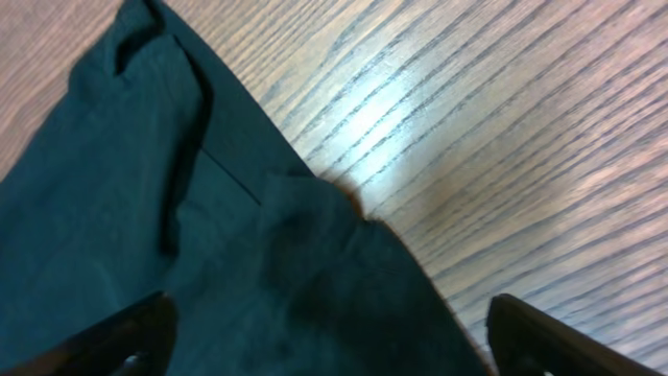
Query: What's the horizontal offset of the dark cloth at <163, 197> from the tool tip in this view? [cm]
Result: My estimate is 9.4 centimetres to the left.
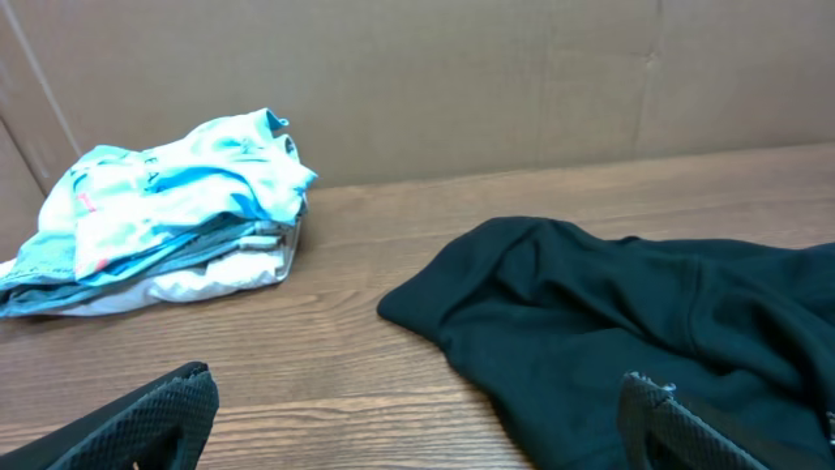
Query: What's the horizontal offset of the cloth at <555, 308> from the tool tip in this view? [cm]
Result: My estimate is 10.9 centimetres to the right.
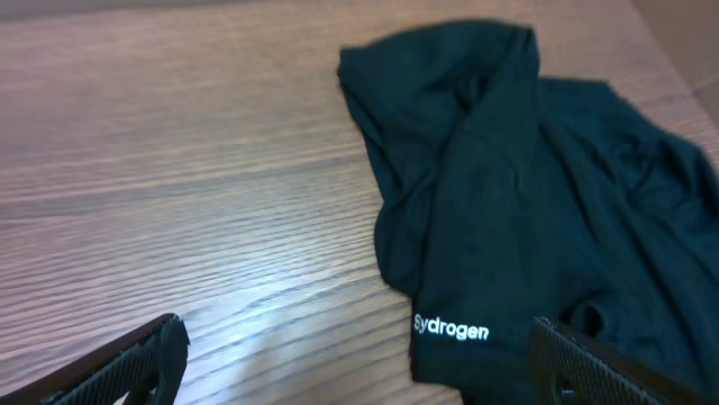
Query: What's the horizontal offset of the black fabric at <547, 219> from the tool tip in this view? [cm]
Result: My estimate is 14.6 centimetres to the right.
